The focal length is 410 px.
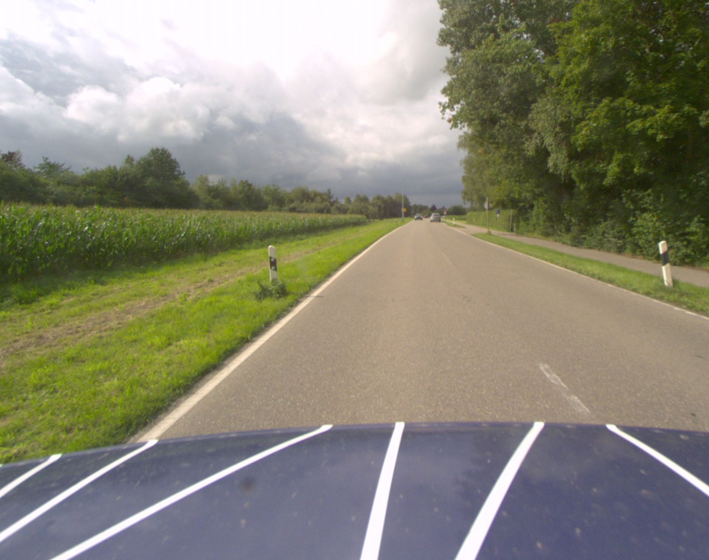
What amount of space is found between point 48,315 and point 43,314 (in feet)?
0.24

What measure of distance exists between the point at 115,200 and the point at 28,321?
73429 millimetres

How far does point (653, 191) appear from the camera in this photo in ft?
47.4

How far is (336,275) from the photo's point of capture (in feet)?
37.3

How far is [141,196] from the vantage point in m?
76.6

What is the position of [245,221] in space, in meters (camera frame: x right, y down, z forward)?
(-6.16, -3.50, 24.56)

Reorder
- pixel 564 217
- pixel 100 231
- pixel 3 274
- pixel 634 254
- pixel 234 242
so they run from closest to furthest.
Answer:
pixel 3 274
pixel 100 231
pixel 634 254
pixel 234 242
pixel 564 217

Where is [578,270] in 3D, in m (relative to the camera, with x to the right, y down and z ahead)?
(6.45, -0.28, 11.22)

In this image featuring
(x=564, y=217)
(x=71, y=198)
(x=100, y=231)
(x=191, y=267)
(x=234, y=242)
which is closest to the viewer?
(x=100, y=231)

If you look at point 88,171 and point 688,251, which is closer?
point 688,251

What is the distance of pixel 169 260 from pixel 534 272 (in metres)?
13.2

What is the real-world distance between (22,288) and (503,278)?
11.1 metres

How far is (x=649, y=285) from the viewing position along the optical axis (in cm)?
918

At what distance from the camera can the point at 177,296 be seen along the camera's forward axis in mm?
9653

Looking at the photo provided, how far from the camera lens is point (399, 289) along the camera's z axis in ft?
29.7

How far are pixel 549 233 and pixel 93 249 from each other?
27934 mm

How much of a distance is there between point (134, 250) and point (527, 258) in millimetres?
13391

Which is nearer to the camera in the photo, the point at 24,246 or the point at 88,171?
the point at 24,246

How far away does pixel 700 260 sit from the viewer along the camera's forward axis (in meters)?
13.0

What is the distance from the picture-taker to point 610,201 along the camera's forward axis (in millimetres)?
18895

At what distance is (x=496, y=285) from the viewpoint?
932 cm

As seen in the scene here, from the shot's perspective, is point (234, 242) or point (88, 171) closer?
point (234, 242)

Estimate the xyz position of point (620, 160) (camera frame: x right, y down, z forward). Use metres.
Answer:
(9.21, -4.07, 12.81)
